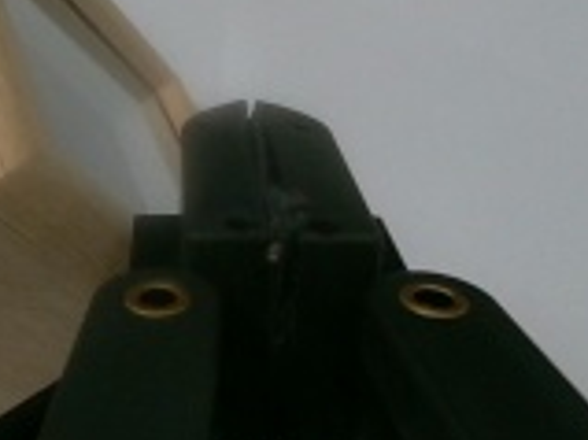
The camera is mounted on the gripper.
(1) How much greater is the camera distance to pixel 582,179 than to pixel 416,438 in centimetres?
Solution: 15.9 centimeters
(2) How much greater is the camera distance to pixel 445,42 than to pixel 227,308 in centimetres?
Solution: 17.8 centimeters
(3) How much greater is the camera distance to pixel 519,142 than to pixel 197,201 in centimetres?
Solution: 15.0 centimeters
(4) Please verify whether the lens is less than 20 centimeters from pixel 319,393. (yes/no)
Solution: yes
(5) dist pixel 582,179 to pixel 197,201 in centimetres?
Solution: 16.5 centimeters
